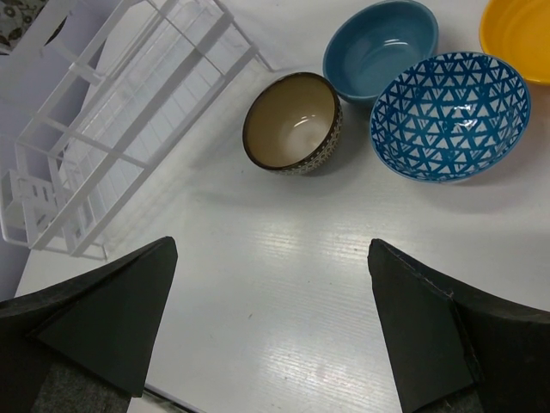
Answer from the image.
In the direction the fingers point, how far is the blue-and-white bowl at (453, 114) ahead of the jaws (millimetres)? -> About 184mm.
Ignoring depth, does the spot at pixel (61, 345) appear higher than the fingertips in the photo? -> No.
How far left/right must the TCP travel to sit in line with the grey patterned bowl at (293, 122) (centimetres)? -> Right 1.7cm.
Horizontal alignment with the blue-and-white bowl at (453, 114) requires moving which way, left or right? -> Right.
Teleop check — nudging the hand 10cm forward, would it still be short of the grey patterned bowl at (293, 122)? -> Yes.
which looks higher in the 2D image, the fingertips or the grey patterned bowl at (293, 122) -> The grey patterned bowl at (293, 122).
